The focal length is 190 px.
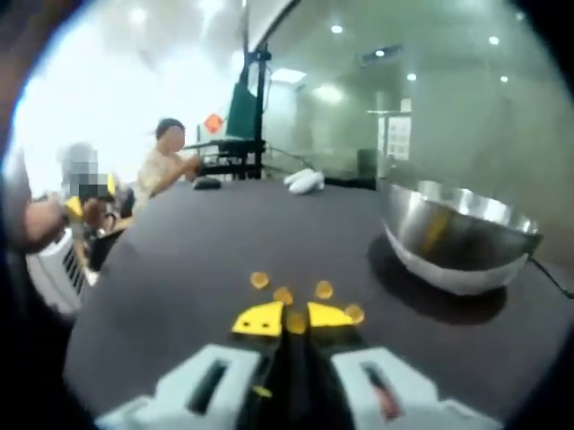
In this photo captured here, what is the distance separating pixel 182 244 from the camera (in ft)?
0.72

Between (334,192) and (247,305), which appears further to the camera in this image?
(334,192)

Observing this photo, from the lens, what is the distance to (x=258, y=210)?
0.36 meters

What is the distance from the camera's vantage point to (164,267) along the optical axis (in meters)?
0.17

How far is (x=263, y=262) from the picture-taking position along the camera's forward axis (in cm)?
19.6

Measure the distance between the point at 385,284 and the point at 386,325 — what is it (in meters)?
0.05

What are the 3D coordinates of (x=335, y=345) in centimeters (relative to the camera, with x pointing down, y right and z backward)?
(5.3, 1.7, -6.3)

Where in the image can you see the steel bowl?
[457,237]

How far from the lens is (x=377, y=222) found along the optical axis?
1.043 ft

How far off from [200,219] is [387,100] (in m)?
0.68

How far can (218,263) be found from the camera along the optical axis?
0.19m

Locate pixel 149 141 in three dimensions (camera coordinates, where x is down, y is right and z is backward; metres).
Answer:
(-1.592, -3.087, -2.886)

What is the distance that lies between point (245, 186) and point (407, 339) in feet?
1.93

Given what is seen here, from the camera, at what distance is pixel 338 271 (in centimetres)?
18.2

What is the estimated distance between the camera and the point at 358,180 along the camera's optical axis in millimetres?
683

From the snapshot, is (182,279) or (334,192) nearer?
(182,279)

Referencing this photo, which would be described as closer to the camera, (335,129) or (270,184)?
(270,184)

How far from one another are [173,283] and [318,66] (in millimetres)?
1119
